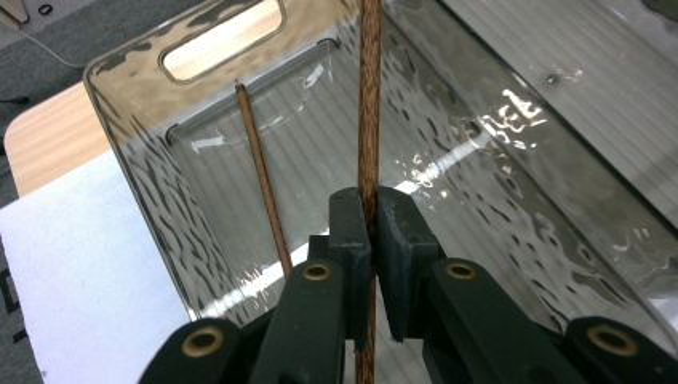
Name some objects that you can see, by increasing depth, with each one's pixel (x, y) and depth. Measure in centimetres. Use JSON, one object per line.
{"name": "clear plastic tray", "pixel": [504, 186], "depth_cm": 17.0}
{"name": "white paper sheet", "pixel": [98, 295], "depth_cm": 22.7}

